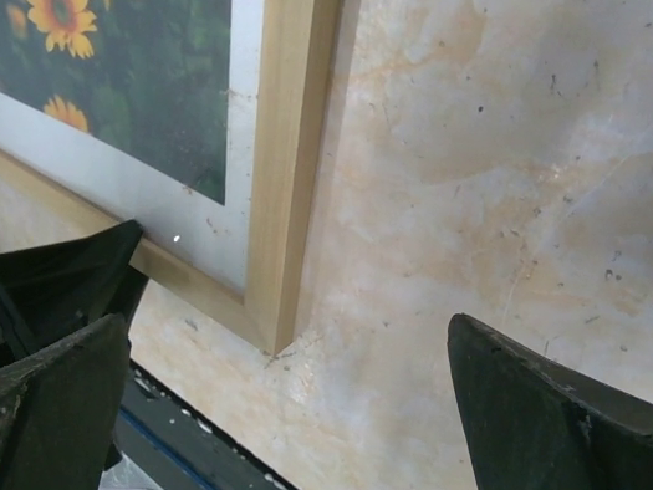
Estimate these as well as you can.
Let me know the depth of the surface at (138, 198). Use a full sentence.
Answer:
The surface at (138, 198) has a depth from the camera of 30.2 cm.
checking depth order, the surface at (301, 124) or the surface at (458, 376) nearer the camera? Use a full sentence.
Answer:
Of the surface at (301, 124) and the surface at (458, 376), the lower depth value goes to the surface at (458, 376).
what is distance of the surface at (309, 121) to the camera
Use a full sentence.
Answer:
The camera is separated from the surface at (309, 121) by 20.9 cm.
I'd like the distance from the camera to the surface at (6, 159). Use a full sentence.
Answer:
The depth of the surface at (6, 159) is 37.2 cm.
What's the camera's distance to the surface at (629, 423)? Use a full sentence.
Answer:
The surface at (629, 423) has a depth from the camera of 7.8 cm.
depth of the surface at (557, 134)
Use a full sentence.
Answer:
The surface at (557, 134) sits 16.5 cm from the camera.
